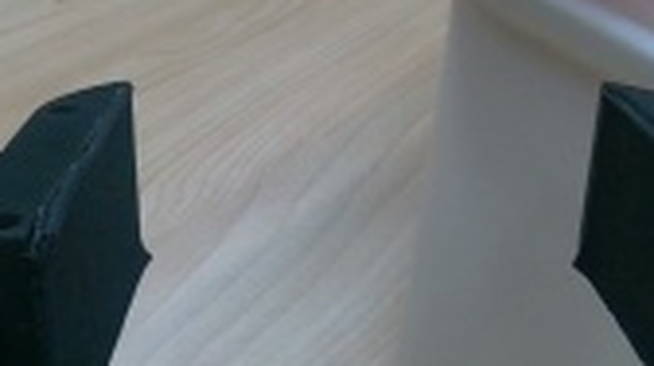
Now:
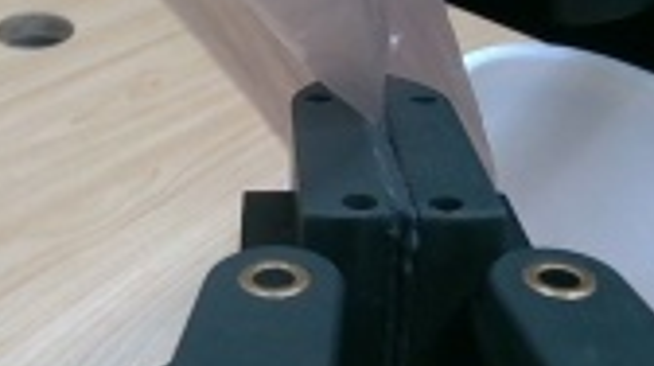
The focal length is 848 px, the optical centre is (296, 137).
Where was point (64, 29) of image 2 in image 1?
out of view
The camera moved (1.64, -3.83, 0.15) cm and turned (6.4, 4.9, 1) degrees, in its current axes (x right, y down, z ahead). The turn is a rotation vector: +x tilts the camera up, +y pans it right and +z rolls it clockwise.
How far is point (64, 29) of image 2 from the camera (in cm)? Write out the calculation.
In image 1: out of view, so can't triangulate
Estimated depth ≈ 54.2 cm
